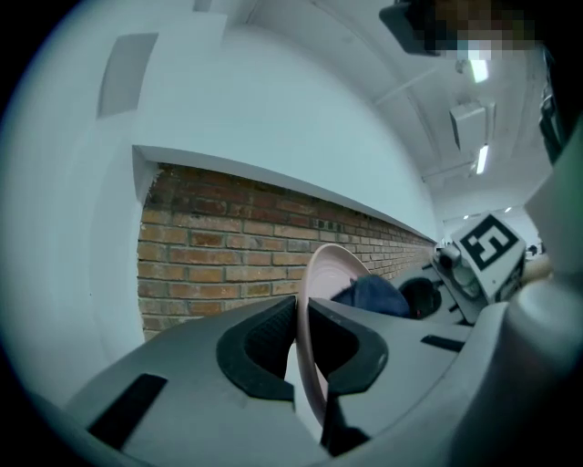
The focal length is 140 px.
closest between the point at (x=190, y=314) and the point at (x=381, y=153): The point at (x=190, y=314)
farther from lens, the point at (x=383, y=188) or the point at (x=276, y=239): The point at (x=383, y=188)
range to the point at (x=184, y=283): 14.5 inches
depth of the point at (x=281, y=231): 23.0 inches
